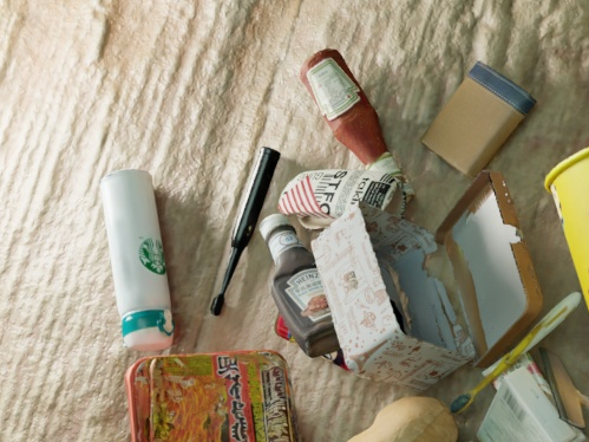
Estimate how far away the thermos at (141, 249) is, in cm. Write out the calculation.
Opposite edges: (124, 169), (150, 351)
Actual span parallel to the image plane ≈ 22.6 cm
Apparent span = √((150 − 124)² + (351 − 169)²) = 184 px
Focal length ≈ 1080 px
Distance from the camera = focal length × actual span / apparent span = 1080 × 22.6 / 184 = 132.7 cm
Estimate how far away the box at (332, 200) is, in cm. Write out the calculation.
Opposite edges: (277, 204), (405, 193)
Actual span parallel to the image plane ≈ 14.7 cm
Apparent span = √((405 − 277)² + (204 − 193)²) = 128 px
Distance from the camera = focal length × actual span / apparent span = 1080 × 14.7 / 128 = 124.0 cm
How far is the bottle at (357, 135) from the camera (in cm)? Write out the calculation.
Opposite edges: (318, 52), (408, 203)
Actual span parallel to the image plane ≈ 20.5 cm
Apparent span = √((408 − 318)² + (203 − 52)²) = 176 px
Distance from the camera = focal length × actual span / apparent span = 1080 × 20.5 / 176 = 125.8 cm
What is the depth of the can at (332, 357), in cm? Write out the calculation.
Opposite edges: (275, 323), (355, 370)
Actual span parallel to the image plane ≈ 10.5 cm
Apparent span = √((355 − 275)² + (370 − 323)²) = 93 px
Distance from the camera = focal length × actual span / apparent span = 1080 × 10.5 / 93 = 121.9 cm
